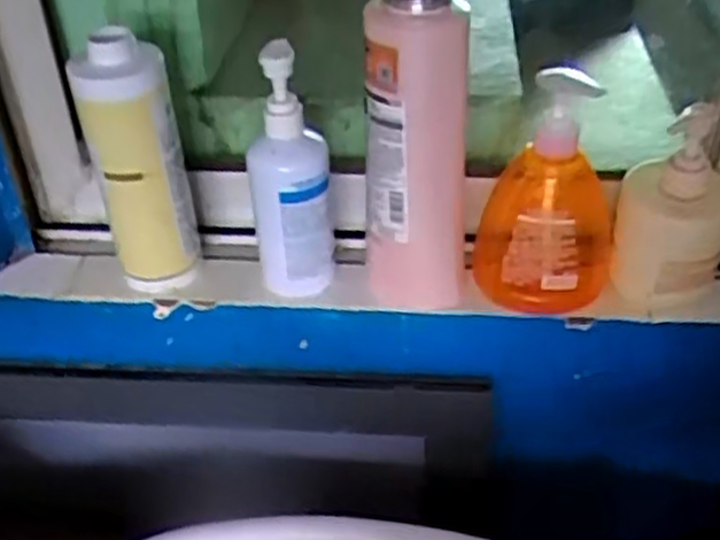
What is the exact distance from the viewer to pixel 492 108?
66.4 cm

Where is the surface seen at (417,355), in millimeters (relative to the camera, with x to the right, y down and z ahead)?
(44, 65, 646)

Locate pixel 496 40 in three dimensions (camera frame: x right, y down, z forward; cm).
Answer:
(11.9, -20.0, 73.6)

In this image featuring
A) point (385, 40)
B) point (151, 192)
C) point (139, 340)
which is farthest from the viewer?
point (139, 340)

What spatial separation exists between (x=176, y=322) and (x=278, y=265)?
97 millimetres

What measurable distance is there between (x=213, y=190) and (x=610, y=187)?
0.314 m

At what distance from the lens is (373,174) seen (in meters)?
0.575

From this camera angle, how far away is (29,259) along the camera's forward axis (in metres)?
0.687

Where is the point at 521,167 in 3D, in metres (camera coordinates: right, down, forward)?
(0.115, -0.073, 0.598)

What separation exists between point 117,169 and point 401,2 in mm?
237

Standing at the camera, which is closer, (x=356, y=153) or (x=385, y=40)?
(x=385, y=40)

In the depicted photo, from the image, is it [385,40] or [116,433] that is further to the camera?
[116,433]

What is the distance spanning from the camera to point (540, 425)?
673 mm

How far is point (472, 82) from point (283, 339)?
0.800 ft

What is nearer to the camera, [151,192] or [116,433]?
[151,192]

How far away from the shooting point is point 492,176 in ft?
2.157

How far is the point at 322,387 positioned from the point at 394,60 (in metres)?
0.266

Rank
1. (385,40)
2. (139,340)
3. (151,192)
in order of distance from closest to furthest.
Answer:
(385,40), (151,192), (139,340)

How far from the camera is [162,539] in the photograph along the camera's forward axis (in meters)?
0.612

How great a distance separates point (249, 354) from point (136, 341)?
9.0 centimetres

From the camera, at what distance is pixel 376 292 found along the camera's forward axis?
646mm

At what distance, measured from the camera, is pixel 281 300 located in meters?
0.644

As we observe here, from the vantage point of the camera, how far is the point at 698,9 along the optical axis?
0.608 metres
